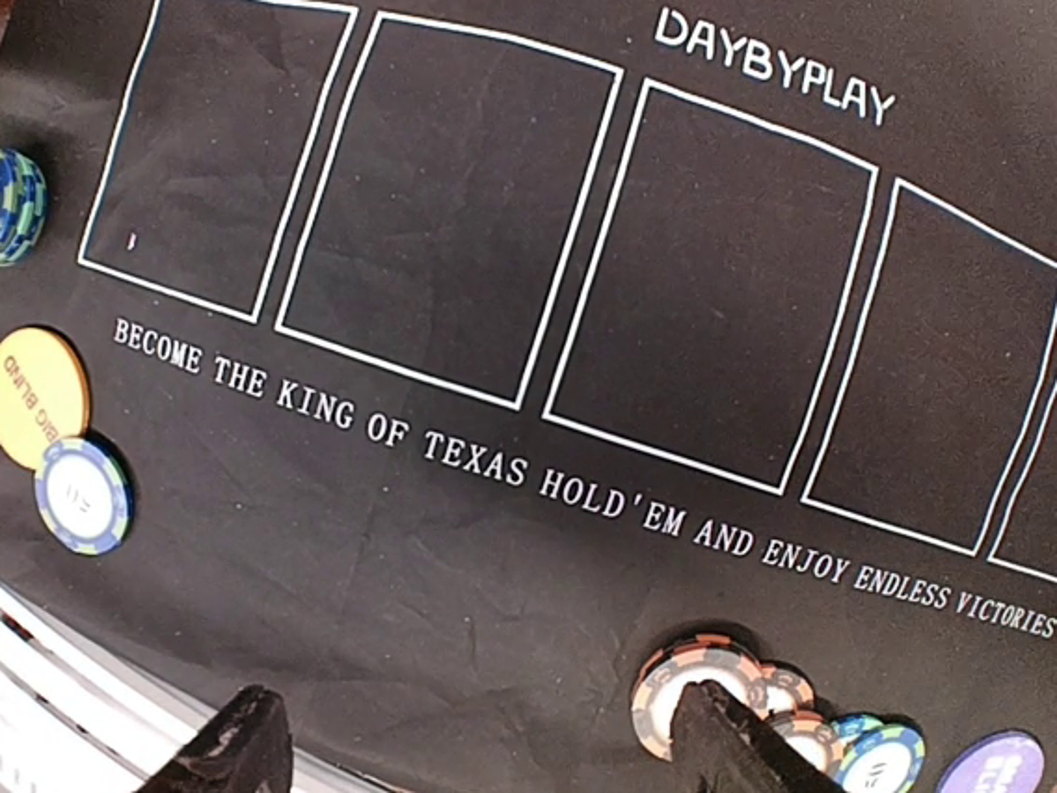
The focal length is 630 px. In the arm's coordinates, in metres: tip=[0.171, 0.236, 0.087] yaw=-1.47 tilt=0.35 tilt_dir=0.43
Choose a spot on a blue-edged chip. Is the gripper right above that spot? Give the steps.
Blue-edged chip: pixel (82, 488)
Spot straight below the gripper: (511, 561)
Error right in the picture ≈ -0.136 m
Error up in the picture ≈ 0.016 m
Picture right, in the arm's axes = (cos(yaw), sin(yaw)) = (cos(-1.47), sin(-1.47)) = (0.101, -0.995)
Picture up, in the arm's axes = (-sin(yaw), cos(yaw)) = (0.995, 0.101)
Move = error right × picture right + error up × picture up = -0.136 × (0.101, -0.995) + 0.016 × (0.995, 0.101) = (0.002, 0.137) m
Goal = tip + move = (0.171, 0.236) + (0.002, 0.137) = (0.173, 0.373) m
Distance to move = √(0.002² + 0.137²) = 0.137 m
Lined up (within 0.02 m)? 0.137 ≥ 0.02, so no
